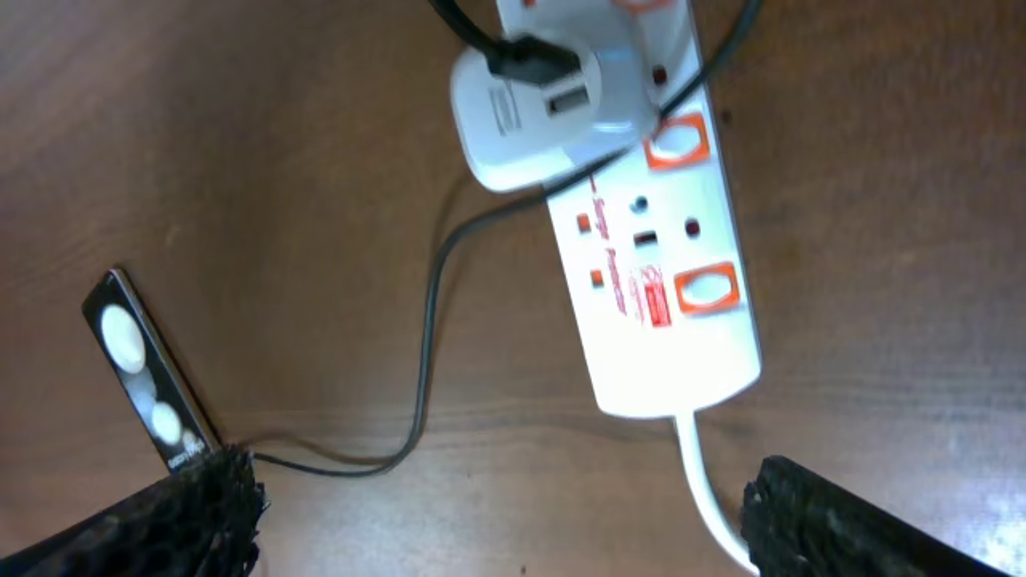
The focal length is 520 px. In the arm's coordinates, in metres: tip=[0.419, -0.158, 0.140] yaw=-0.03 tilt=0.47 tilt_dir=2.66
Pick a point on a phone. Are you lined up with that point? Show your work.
Phone: at (183, 435)
Going straight down, the gripper lands at: (639, 312)
Error right in the picture ≈ -0.342 m
Error up in the picture ≈ -0.146 m
Picture right, in the arm's axes = (cos(yaw), sin(yaw)) = (cos(-0.03), sin(-0.03)) = (1.000, -0.030)
Picture up, in the arm's axes = (-sin(yaw), cos(yaw)) = (0.030, 1.000)
Move = error right * picture right + error up * picture up = -0.342 * (1.000, -0.030) + (-0.146) * (0.030, 1.000) = (-0.346, -0.136) m
Goal = tip + move = (0.419, -0.158) + (-0.346, -0.136) = (0.073, -0.294) m
Distance to move = sqrt((-0.346)^2 + (-0.136)^2) = 0.372 m
Lined up (within 0.02 m)? 0.372 >= 0.02, so no
